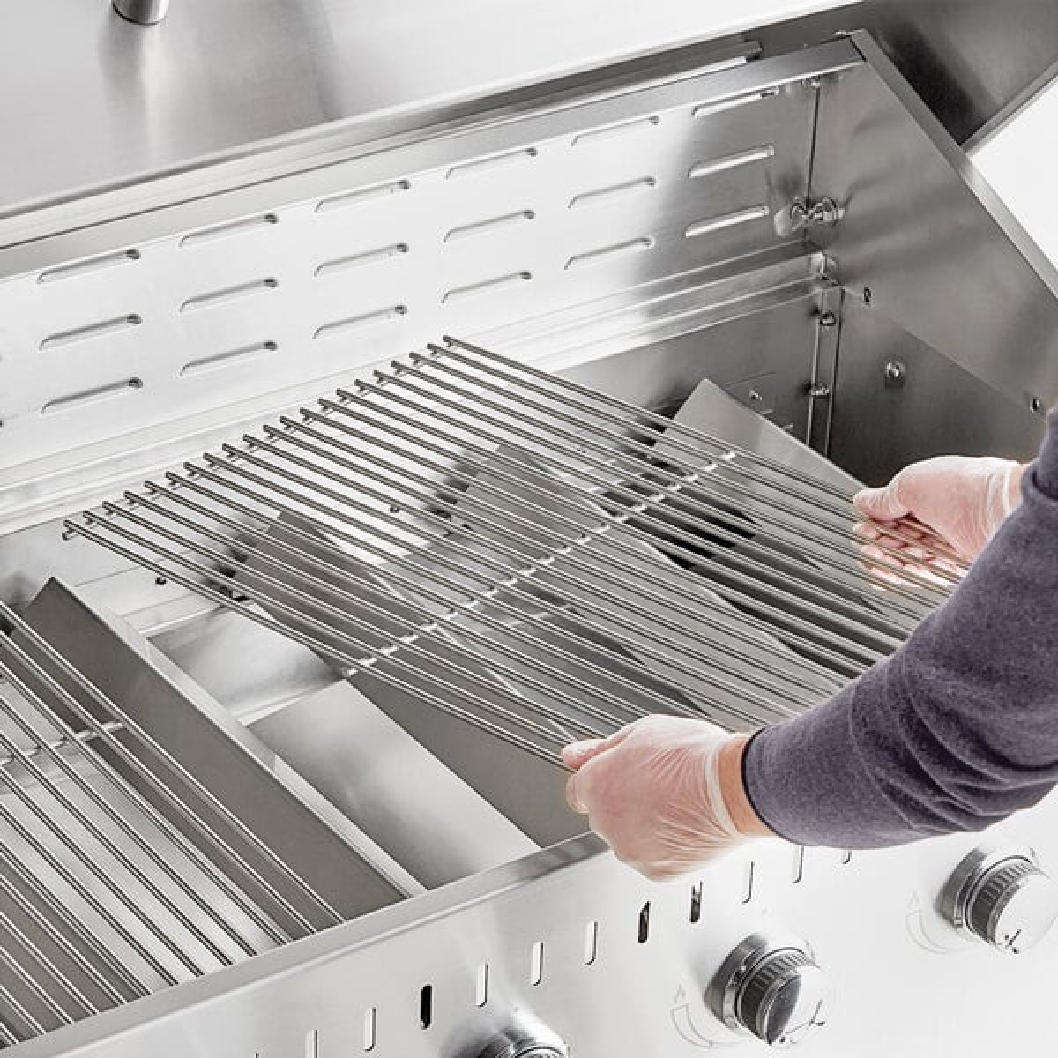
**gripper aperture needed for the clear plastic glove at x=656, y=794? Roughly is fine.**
roughly 9 cm

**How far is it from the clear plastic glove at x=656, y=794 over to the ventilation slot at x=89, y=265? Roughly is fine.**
Estimated: 59 cm.

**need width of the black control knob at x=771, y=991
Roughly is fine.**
Just about 7 cm.

